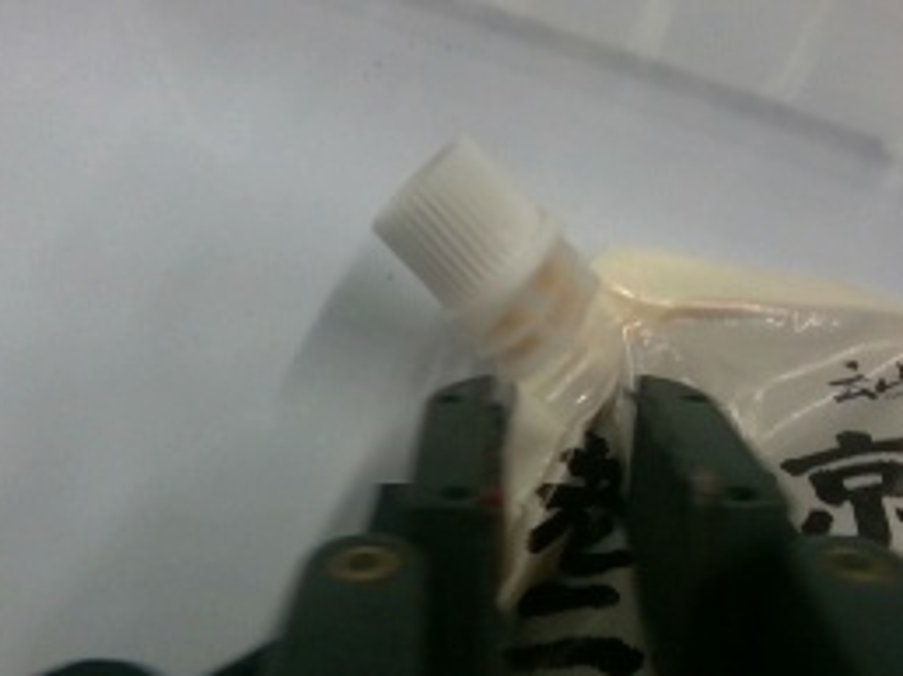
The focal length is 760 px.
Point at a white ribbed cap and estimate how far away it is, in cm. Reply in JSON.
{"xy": [470, 236], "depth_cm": 8.7}
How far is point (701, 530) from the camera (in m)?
0.07
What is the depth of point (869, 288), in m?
0.13
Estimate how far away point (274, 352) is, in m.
0.12
